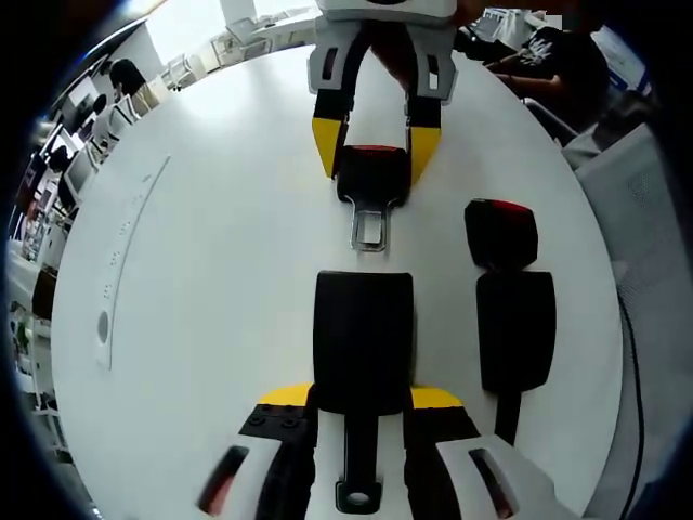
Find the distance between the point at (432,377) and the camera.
about 124 millimeters
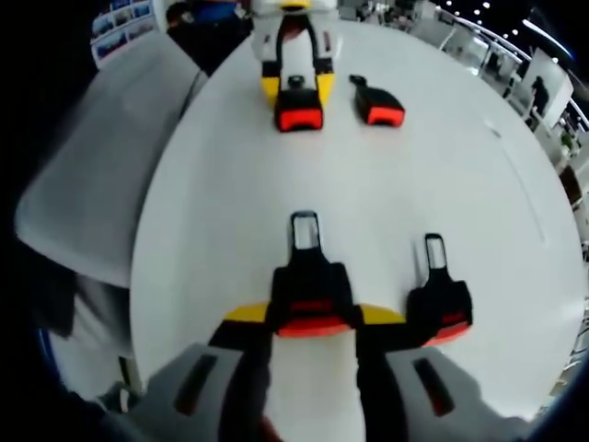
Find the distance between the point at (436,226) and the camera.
about 156 millimeters
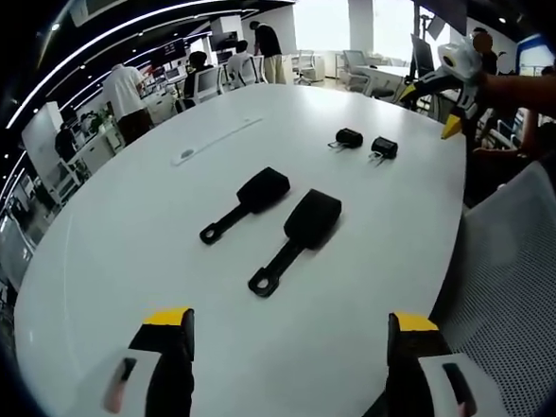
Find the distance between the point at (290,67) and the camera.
about 3418 millimeters
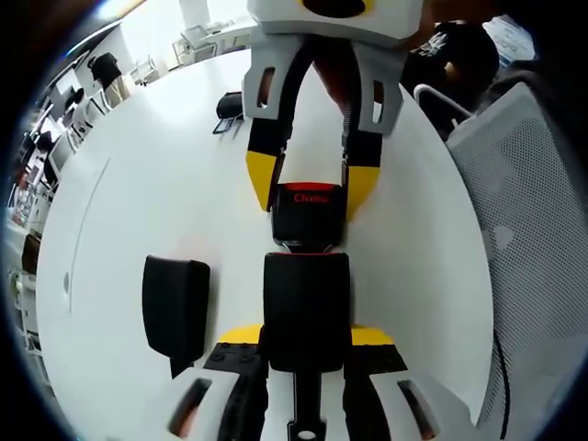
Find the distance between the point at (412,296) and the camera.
about 126 millimeters
